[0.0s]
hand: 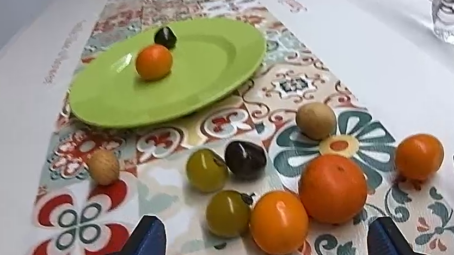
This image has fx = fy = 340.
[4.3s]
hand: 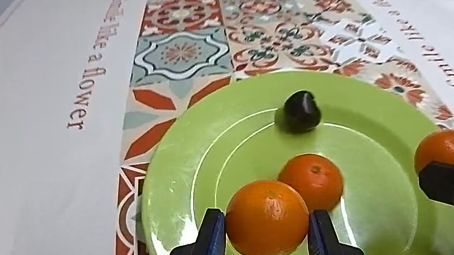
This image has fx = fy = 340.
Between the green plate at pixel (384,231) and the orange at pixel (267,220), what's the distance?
11.6 cm
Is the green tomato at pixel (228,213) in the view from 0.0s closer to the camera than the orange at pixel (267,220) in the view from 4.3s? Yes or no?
no
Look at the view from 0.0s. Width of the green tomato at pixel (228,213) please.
2.5 cm
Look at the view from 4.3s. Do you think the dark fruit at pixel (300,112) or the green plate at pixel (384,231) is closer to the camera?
the green plate
